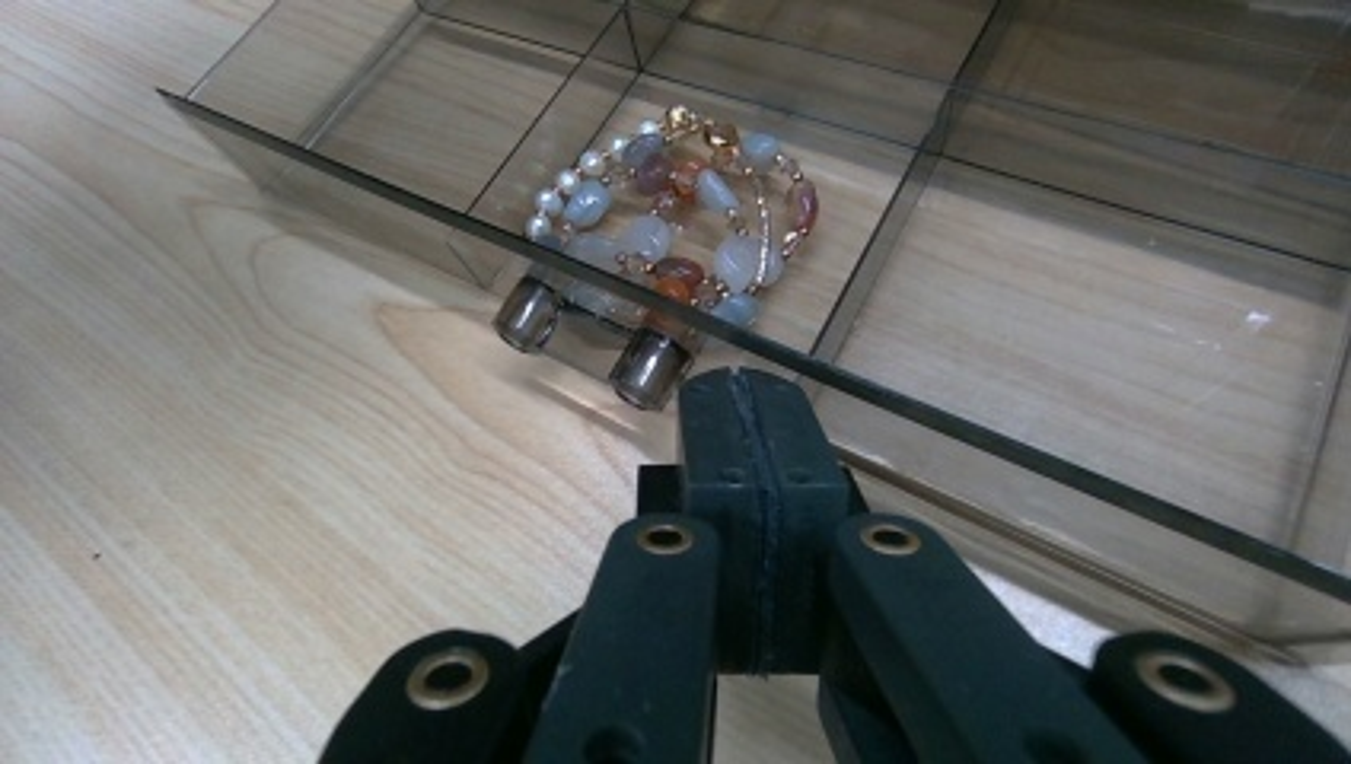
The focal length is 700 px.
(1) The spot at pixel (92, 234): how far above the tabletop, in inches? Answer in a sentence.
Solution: The spot at pixel (92, 234) is 0.0 inches above the tabletop.
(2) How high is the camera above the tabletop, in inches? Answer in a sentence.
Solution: The camera is 4.6 inches above the tabletop.
